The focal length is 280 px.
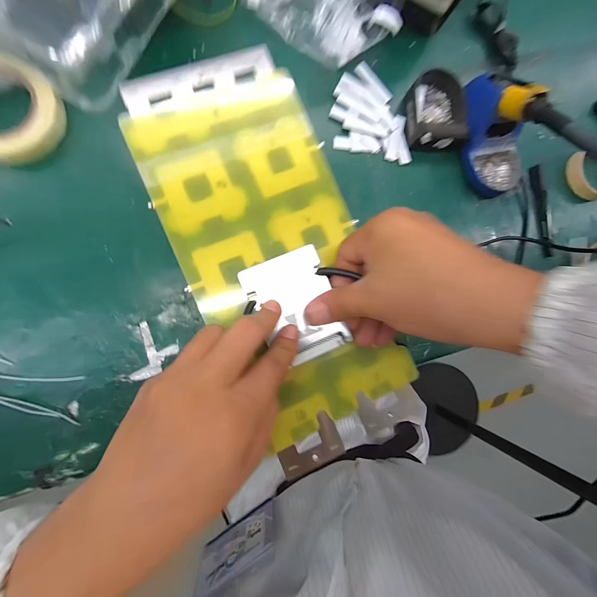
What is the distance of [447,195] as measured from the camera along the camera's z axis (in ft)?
1.324

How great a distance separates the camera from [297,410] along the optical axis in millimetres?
217

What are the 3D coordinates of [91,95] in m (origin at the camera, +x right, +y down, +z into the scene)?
(-0.195, -0.192, 0.266)

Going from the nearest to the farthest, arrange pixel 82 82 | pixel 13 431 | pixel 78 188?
pixel 82 82 < pixel 13 431 < pixel 78 188

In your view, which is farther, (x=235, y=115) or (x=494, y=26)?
(x=494, y=26)

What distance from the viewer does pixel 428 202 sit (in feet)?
1.320

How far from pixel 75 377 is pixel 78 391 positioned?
1.6cm

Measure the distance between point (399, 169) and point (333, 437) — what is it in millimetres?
359

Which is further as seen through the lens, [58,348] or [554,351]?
[58,348]

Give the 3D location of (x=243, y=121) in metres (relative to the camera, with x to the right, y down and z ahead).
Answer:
(-0.044, -0.142, 0.225)

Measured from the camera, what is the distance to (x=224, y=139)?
0.734ft

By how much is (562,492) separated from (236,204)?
0.645 meters

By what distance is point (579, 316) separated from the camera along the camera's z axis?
0.376ft

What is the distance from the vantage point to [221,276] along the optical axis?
0.218 metres

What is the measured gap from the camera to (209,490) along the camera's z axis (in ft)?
0.429

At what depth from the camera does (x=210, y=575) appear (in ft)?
0.936

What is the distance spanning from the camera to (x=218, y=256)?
21.8cm

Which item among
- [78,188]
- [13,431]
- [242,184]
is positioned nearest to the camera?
[242,184]

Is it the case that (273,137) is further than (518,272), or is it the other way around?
(273,137)

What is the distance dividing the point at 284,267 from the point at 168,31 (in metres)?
0.359

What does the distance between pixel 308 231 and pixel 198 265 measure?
91mm

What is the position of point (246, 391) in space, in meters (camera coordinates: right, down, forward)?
(-0.028, 0.050, 0.151)

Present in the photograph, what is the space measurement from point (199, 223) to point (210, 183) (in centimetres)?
3.3
